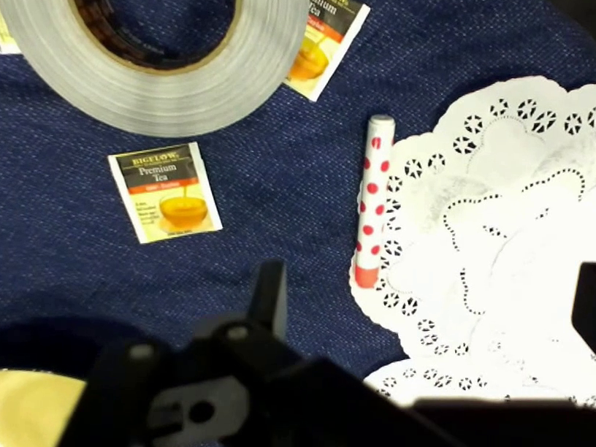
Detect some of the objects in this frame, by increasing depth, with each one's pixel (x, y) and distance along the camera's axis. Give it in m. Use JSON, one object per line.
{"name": "white red-dotted marker", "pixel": [381, 128], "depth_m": 0.329}
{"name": "tea bag packet", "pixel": [165, 193], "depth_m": 0.340}

